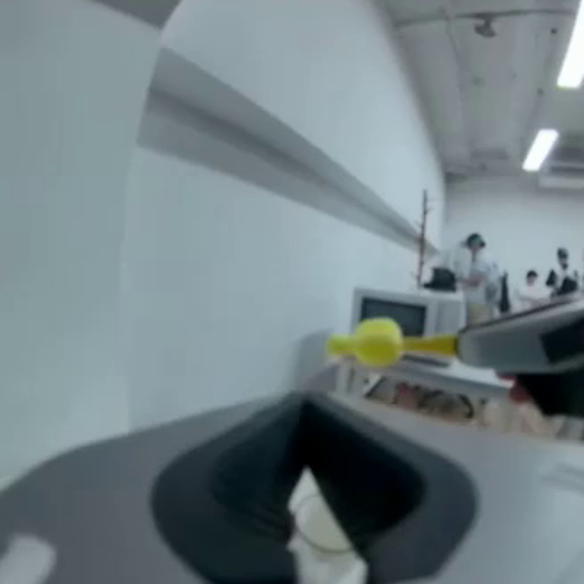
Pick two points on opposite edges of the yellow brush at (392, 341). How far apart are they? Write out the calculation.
Real size ~ 3.2 cm
Edge pixels: (392, 319), (392, 364)
Size in pixels = 364 - 319 = 45 px
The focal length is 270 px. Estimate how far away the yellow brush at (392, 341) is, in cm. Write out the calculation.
Depth = focal length * real size / size in pixels = 270 * 3.2 / 45 = 19.2 cm
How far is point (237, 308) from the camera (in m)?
0.84
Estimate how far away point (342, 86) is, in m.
1.01
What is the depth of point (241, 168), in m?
0.80
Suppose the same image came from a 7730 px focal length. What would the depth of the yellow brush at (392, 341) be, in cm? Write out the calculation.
Depth = focal length * real size / size in pixels = 7730 * 3.2 / 45 = 549.7 cm
